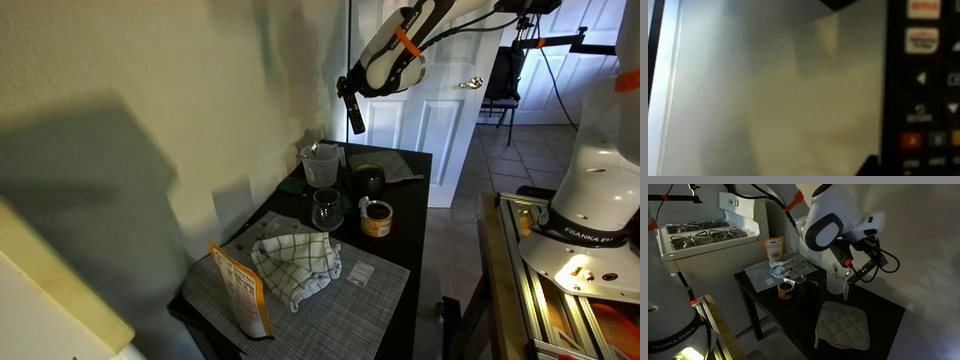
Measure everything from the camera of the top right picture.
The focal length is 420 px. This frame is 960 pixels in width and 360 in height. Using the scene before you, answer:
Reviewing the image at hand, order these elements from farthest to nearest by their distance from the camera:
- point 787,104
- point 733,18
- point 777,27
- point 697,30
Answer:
1. point 697,30
2. point 733,18
3. point 777,27
4. point 787,104

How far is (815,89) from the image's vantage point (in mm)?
474

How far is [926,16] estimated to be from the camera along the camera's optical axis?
12.6cm

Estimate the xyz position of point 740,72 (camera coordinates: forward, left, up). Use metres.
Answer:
(0.592, 0.085, 0.020)

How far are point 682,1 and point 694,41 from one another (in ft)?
0.383

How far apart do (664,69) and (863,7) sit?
402 millimetres

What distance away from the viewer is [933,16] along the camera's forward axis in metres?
0.126

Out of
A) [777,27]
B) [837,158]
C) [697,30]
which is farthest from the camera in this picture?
[697,30]

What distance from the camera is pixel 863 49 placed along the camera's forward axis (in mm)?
444

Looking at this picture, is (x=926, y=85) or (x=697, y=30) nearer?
(x=926, y=85)

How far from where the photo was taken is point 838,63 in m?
0.462

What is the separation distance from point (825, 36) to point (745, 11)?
0.181 m

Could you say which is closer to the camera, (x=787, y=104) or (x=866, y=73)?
(x=866, y=73)

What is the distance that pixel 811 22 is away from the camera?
520 millimetres

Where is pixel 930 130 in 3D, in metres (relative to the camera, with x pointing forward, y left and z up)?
(0.133, -0.041, -0.014)

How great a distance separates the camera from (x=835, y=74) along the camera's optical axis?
1.509ft

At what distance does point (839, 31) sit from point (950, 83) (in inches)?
13.93

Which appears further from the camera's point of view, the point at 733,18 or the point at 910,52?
the point at 733,18

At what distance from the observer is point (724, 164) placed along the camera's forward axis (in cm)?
54.7

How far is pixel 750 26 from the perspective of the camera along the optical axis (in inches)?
24.04

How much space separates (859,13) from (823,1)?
4.2cm

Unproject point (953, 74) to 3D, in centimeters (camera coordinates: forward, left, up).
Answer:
(13.0, -4.7, 0.4)
